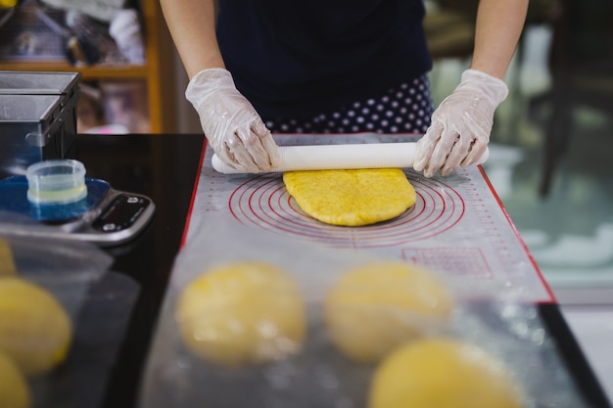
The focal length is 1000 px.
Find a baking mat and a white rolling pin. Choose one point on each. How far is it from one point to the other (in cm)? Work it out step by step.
Baking mat: pixel (414, 236), depth ≈ 122.1 cm
White rolling pin: pixel (335, 158), depth ≈ 137.6 cm
Offset in the image plane ≈ 13.9 cm
Depth offset = 137.6 − 122.1 = 15.5 cm
Distance = √(offset in the image plane² + depth offset²) = √(13.9² + 15.5²) = 20.8 cm
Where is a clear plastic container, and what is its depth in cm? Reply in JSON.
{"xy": [56, 182], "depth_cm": 123.2}
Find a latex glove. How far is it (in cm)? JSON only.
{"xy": [461, 125], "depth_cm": 139.2}
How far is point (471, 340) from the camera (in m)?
0.98
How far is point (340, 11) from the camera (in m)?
1.60
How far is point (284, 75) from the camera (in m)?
1.63
